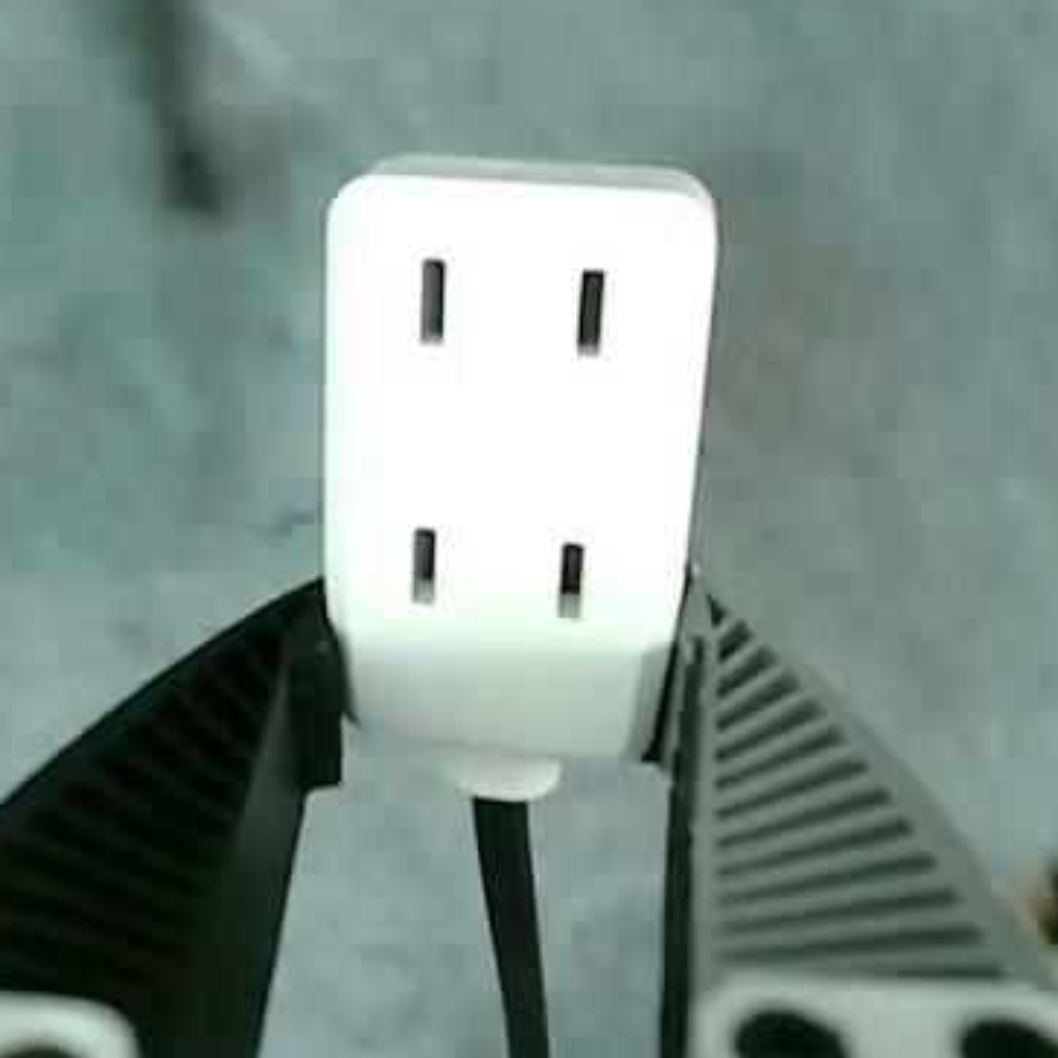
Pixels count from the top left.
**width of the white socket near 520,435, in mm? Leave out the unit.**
34

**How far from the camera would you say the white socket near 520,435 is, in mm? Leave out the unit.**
117

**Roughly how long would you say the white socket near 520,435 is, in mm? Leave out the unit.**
56

